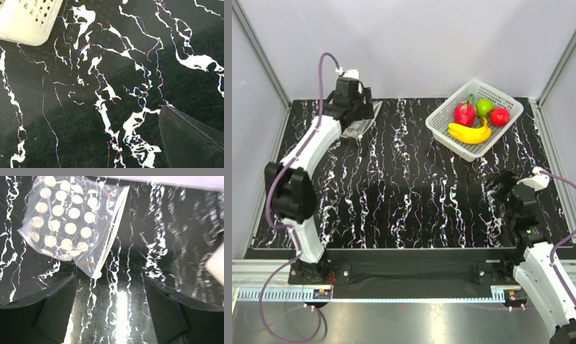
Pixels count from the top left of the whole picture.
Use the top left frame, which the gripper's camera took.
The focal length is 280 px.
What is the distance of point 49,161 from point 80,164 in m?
0.037

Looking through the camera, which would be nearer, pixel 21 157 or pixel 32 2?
pixel 32 2

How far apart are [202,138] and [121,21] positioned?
0.731 feet

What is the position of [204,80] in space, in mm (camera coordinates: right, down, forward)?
(81, -3, 258)

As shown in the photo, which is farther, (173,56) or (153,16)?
(153,16)

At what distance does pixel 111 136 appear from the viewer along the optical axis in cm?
27.3

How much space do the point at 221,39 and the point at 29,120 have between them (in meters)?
0.214

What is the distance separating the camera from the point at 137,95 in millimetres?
276

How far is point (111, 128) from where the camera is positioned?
0.276 meters

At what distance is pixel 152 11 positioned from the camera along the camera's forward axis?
0.296 m

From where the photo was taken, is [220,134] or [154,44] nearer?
[220,134]

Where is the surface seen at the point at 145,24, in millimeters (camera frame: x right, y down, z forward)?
(35, -61, 295)

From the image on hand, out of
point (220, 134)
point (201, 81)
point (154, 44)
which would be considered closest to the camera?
point (220, 134)

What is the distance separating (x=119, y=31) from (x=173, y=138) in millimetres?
192

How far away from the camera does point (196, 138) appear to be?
10.7 cm

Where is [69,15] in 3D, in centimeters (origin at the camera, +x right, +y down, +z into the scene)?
(-5.2, -8.3, 33.6)

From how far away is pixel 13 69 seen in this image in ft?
1.134

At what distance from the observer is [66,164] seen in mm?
282

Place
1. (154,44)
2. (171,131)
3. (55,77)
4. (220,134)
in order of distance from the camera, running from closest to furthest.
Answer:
(220,134) < (171,131) < (154,44) < (55,77)

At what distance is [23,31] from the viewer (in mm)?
282

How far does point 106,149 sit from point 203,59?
0.402 ft

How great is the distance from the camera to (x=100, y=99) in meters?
0.290

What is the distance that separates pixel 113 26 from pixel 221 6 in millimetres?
107
